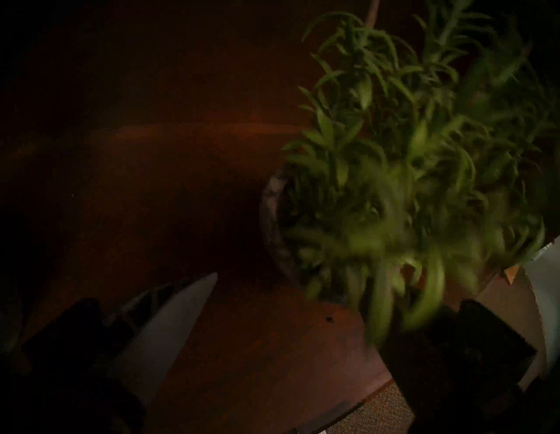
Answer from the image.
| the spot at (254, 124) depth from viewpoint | 255 mm |
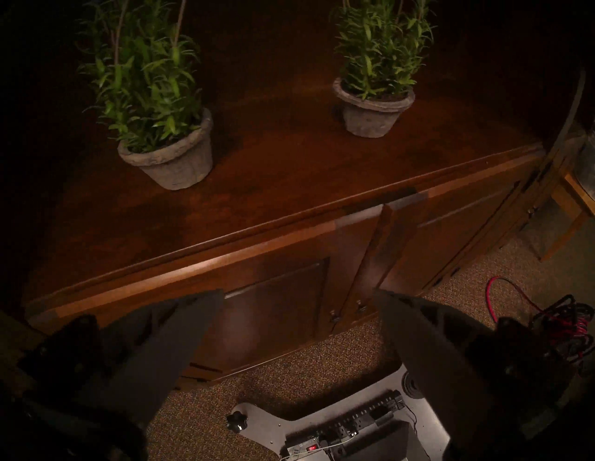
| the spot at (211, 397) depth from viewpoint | 718 mm |
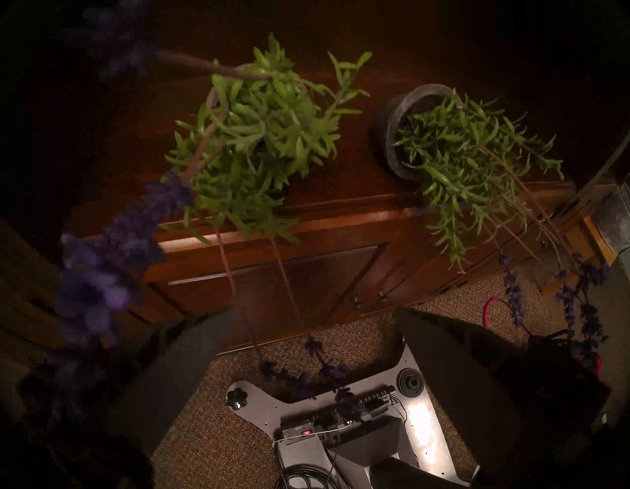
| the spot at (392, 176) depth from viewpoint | 273 mm |
